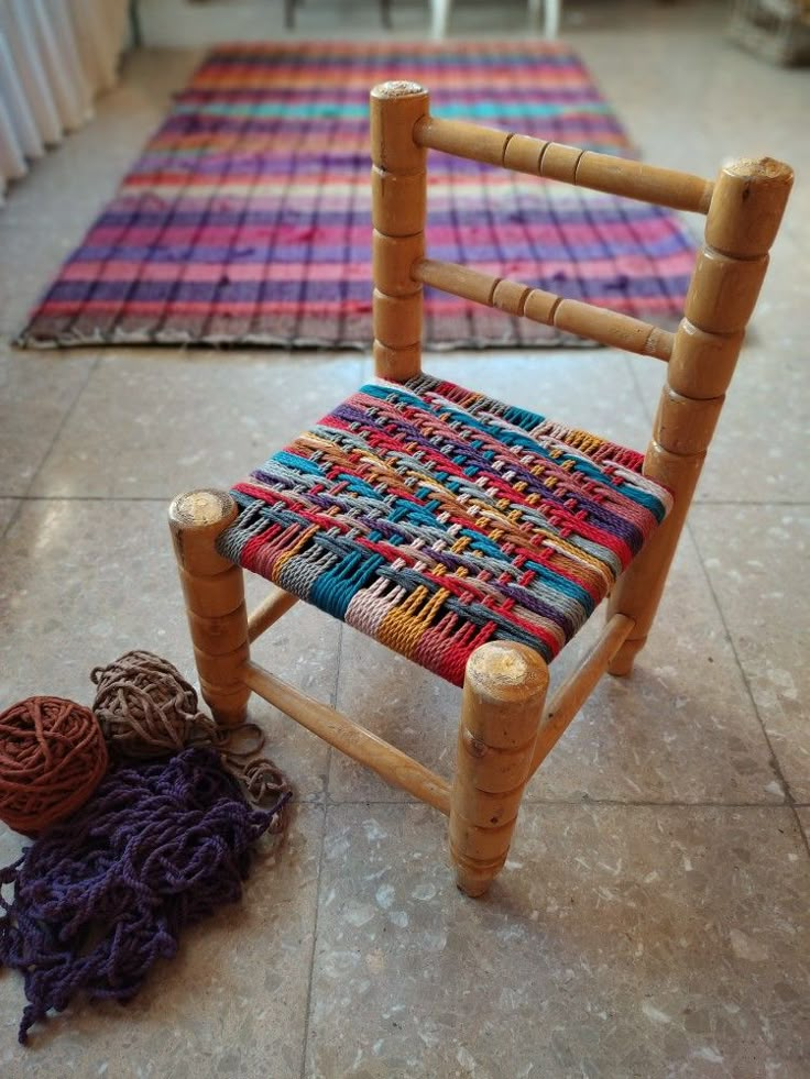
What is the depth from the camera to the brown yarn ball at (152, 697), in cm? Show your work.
Opposite edges: (97, 721), (213, 722)
True size across the line of sight: about 11.5 cm
Size in the image = sqrt((213 - 97)^2 + (722 - 721)^2) = 116 px
Focal length: about 900 px
Distance from the camera = focal length * true size / size in the image = 900 * 11.5 / 116 = 89.2 cm
